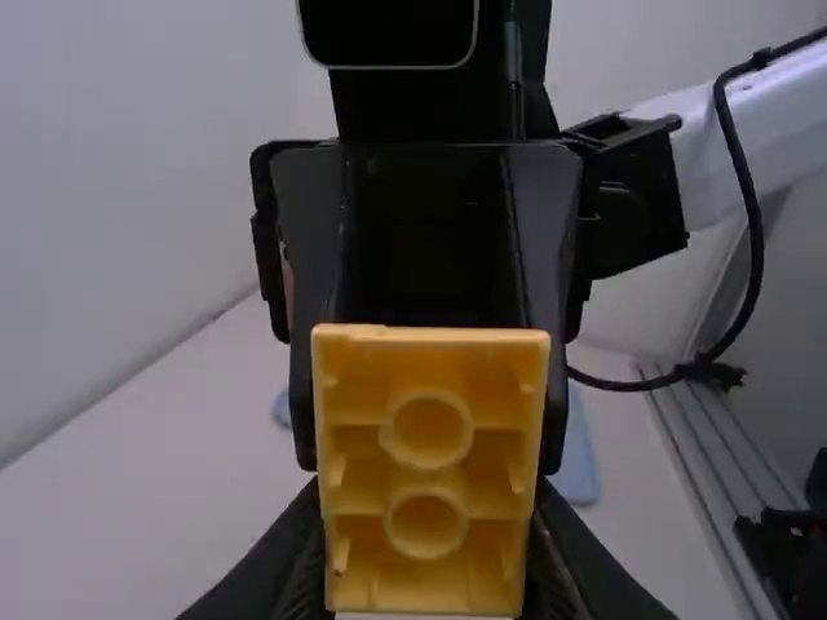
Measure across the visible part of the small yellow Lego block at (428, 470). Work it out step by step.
Actual size ≈ 3.0 cm
Endpoints: (318, 467), (535, 473)
Apparent size = sqrt((535 - 318)^2 + (473 - 467)^2) = 217 px
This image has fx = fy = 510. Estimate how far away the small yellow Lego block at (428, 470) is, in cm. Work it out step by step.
Depth = focal length * actual size / apparent size = 510 * 3.0 / 217 = 7.1 cm
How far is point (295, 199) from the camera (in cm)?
11.0
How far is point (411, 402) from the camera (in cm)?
6.7
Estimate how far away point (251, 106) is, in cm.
76.3
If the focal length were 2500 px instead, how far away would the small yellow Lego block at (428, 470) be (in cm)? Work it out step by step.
Depth = focal length * actual size / apparent size = 2500 * 3.0 / 217 = 34.6 cm
